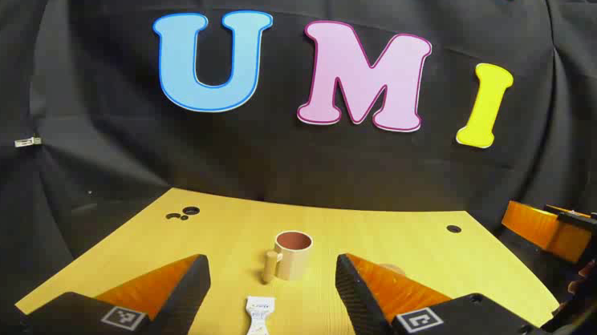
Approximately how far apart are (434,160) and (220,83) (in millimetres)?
702

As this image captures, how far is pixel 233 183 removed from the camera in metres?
0.832

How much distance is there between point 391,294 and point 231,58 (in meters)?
0.701

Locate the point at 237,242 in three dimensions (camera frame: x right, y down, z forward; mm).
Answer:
(-153, 225, 631)

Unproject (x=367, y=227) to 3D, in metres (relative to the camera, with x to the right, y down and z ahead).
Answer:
(0.213, 0.212, 0.757)

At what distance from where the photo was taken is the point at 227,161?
0.794m

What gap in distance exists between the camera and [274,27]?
59.1 centimetres

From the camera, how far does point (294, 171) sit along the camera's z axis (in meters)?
0.791

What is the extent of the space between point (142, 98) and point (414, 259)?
38.37 inches

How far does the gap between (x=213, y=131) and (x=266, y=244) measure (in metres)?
0.412

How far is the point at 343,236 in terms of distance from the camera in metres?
0.705

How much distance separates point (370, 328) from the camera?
88mm

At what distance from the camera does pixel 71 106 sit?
62.4cm

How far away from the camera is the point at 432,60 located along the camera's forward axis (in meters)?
0.589

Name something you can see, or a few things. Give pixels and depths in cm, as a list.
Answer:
- cup (291, 255): 47.0 cm
- desk (469, 268): 52.5 cm
- toothpaste (257, 327): 34.0 cm
